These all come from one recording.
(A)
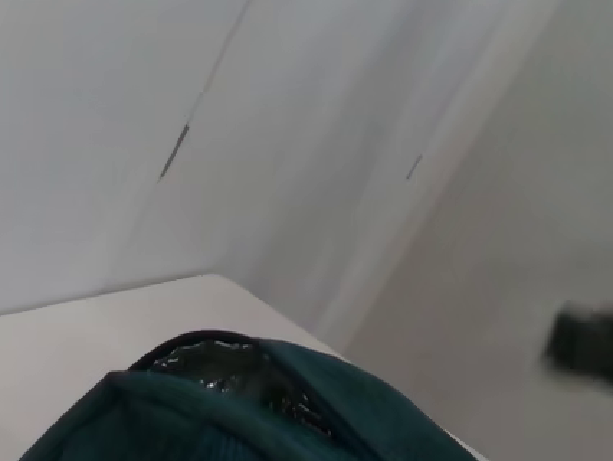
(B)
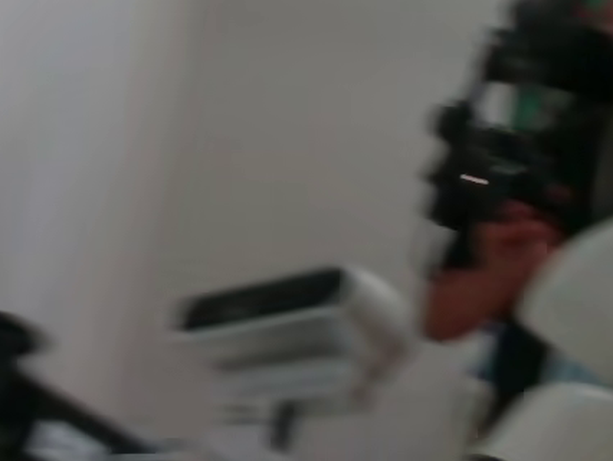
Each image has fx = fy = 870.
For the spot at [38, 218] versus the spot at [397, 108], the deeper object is the spot at [397, 108].
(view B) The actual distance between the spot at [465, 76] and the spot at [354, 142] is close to 26.2 centimeters.
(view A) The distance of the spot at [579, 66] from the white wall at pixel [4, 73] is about 132.0 centimeters.
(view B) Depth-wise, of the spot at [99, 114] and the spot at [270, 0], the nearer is the spot at [99, 114].
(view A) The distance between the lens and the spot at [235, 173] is 74.0 centimeters.
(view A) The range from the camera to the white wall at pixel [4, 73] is 42.0 centimeters.
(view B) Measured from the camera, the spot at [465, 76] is 181.5 centimeters away.
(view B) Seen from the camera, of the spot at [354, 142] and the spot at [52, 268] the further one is the spot at [354, 142].
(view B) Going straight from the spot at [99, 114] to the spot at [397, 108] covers 73.0 centimeters.
